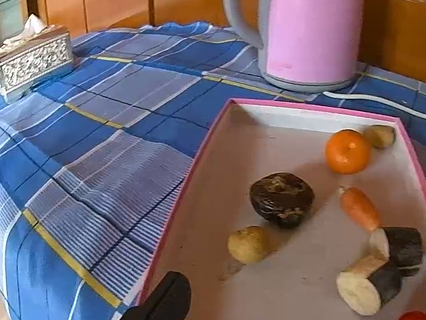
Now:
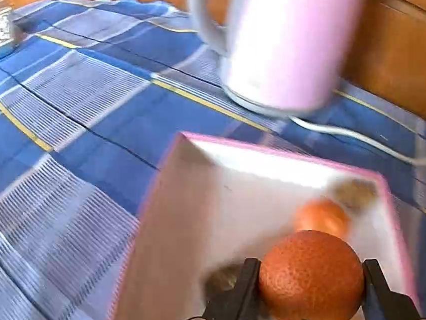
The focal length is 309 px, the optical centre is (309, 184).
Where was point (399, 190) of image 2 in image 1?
[420, 138]
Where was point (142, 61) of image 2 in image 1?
[192, 65]
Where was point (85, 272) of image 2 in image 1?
[153, 196]
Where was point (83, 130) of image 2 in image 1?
[148, 113]
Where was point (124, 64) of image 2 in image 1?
[177, 68]
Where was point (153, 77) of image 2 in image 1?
[203, 74]
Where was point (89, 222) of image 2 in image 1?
[158, 165]
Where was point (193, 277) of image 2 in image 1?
[243, 191]
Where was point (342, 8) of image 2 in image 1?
out of view
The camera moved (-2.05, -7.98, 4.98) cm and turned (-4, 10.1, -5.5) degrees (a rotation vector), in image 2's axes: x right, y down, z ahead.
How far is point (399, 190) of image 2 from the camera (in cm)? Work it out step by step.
Same point in image 1: (420, 138)
Lens distortion: too large to triangulate
Estimated depth ≈ 32.4 cm
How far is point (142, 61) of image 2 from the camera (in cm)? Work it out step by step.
Same point in image 1: (192, 65)
Lens distortion: too large to triangulate
Estimated depth ≈ 35.3 cm
